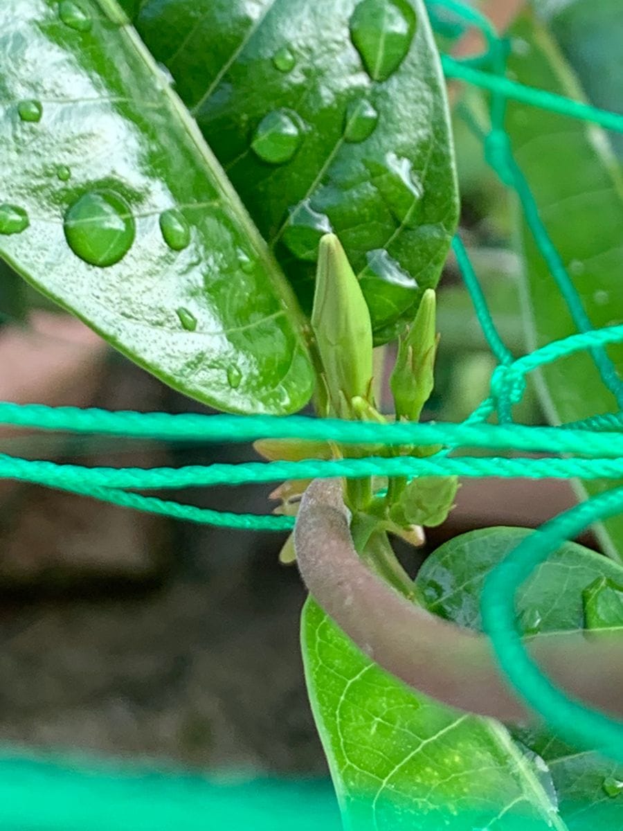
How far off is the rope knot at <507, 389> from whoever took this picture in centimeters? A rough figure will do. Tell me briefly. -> The depth at the rope knot at <507, 389> is 11 centimeters.
